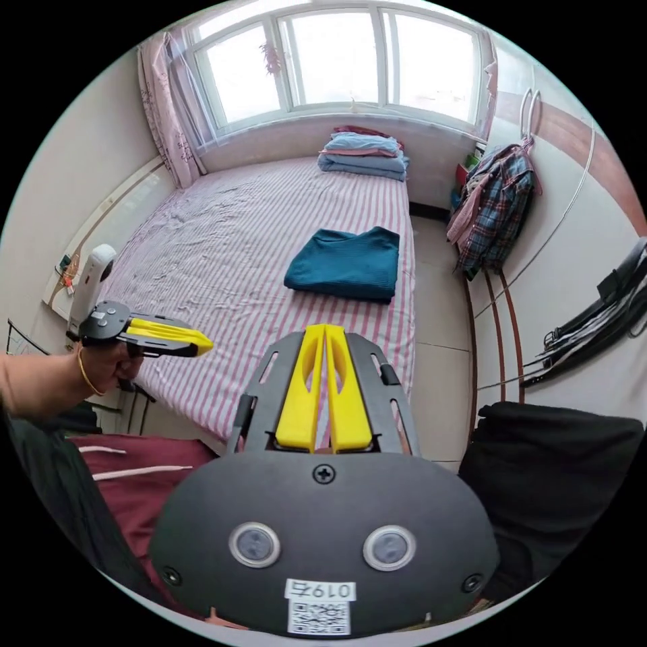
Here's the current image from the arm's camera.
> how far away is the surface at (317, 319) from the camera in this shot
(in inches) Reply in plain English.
Somewhere near 21.4 inches.
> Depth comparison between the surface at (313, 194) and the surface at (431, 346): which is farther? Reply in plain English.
Probably the surface at (431, 346).
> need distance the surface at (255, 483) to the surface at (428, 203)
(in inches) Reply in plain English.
Close to 79.5 inches.
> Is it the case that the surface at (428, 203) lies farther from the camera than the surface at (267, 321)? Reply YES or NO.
YES
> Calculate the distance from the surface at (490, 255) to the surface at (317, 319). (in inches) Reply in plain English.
Straight line: 36.7 inches.
